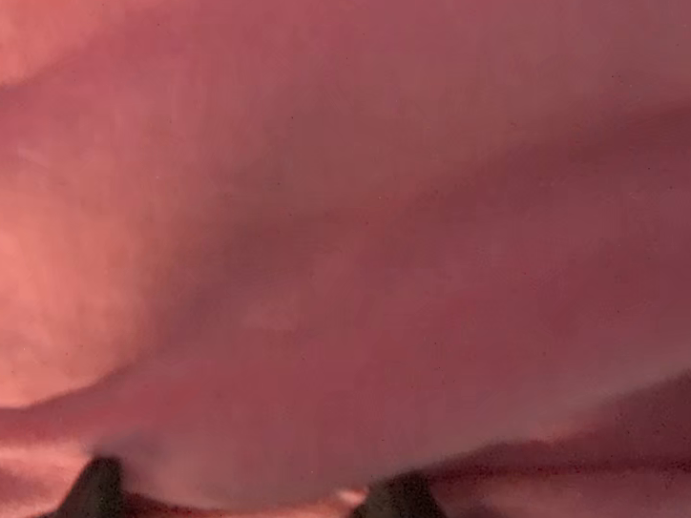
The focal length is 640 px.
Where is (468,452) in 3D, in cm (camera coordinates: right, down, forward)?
(1.4, 2.2, 9.1)

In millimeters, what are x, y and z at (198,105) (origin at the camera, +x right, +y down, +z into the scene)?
(-17, -17, 71)

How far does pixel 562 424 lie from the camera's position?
0.097 m

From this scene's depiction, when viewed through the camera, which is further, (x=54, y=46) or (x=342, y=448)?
(x=342, y=448)

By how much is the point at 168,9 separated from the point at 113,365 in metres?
0.045

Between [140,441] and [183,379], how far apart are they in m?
0.010

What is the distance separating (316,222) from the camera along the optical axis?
81 millimetres

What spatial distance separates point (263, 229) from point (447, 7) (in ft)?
0.106

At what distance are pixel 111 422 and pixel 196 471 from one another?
13 millimetres

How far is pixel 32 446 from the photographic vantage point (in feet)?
0.289

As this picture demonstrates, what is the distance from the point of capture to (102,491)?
0.283 ft

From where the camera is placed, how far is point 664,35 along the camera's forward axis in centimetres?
7.5

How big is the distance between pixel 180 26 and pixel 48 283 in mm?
35

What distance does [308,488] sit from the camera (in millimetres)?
92

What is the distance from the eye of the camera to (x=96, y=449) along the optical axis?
8.9 cm

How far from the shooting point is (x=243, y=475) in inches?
3.52

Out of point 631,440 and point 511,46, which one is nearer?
point 511,46

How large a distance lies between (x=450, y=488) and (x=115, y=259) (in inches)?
2.12

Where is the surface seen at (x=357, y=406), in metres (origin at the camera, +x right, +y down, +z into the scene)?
(0.001, 0.017, 0.088)

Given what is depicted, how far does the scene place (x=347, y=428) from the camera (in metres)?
0.088

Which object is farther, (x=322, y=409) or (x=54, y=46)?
(x=322, y=409)
